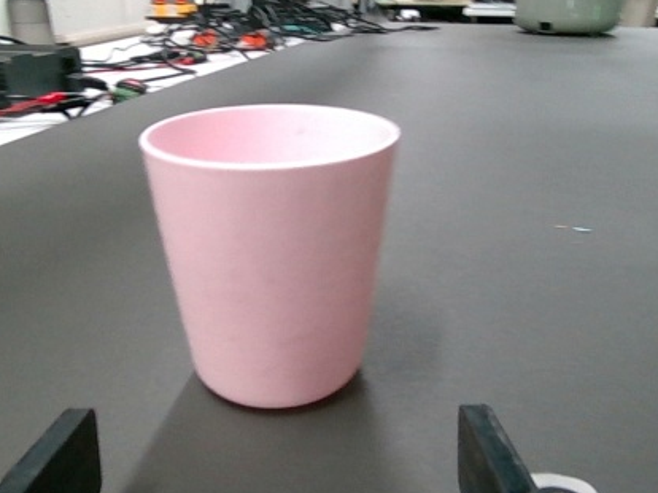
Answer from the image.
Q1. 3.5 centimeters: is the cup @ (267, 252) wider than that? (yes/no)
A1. yes

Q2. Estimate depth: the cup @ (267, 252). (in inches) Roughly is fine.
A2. It's about 6 inches away.

